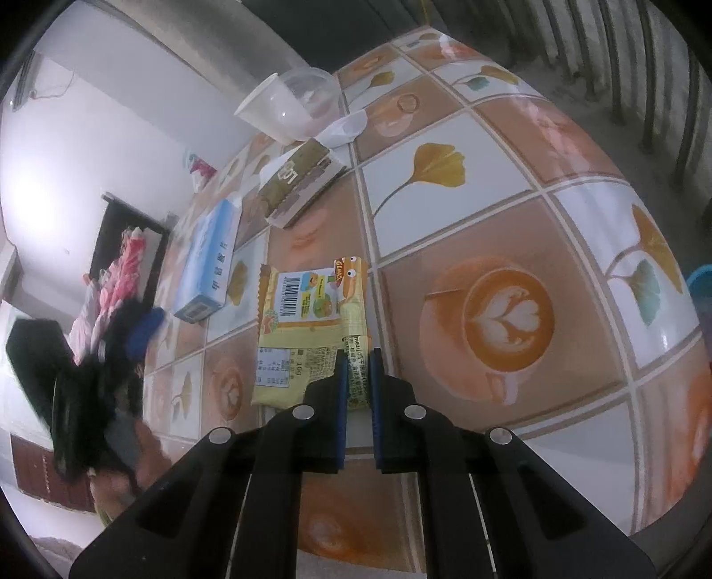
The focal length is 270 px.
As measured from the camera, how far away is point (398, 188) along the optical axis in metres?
0.176

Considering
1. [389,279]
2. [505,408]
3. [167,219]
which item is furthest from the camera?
[167,219]

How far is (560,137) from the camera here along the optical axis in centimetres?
11.8

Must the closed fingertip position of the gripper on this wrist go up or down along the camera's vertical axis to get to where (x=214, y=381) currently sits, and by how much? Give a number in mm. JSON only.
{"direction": "down", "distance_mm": 47}

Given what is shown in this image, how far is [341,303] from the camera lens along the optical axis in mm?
131

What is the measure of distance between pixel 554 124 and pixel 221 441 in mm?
234

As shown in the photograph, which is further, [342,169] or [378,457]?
[342,169]

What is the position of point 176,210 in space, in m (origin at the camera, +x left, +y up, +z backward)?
(1.285, 0.566, -1.563)

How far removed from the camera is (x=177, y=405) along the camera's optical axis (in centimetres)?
25.7

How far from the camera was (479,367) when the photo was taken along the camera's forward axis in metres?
0.108

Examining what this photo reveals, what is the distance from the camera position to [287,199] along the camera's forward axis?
0.216 m

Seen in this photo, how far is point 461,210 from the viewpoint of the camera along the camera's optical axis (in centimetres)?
14.3

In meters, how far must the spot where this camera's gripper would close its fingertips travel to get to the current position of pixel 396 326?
0.027

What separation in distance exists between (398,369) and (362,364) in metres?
0.024

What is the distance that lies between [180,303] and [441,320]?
0.896ft

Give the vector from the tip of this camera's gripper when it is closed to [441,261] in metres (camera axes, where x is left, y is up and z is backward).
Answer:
(-0.041, 0.052, -0.009)

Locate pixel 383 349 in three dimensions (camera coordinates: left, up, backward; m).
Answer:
(-0.012, -0.030, -0.139)

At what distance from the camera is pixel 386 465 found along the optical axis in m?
0.065

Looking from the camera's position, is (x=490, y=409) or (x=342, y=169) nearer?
(x=490, y=409)

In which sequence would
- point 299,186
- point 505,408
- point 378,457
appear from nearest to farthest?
point 378,457 → point 505,408 → point 299,186

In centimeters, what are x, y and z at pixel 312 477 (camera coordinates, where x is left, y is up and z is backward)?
(2.7, -10.4, -12.7)

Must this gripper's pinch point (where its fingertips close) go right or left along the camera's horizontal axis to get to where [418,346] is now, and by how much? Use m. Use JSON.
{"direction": "right", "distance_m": 0.026}

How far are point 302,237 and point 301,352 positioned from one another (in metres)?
0.103

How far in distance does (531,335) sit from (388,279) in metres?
0.082

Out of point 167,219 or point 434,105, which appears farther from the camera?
point 167,219

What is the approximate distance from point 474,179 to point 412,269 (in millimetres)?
67

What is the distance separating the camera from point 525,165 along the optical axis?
12.8 centimetres
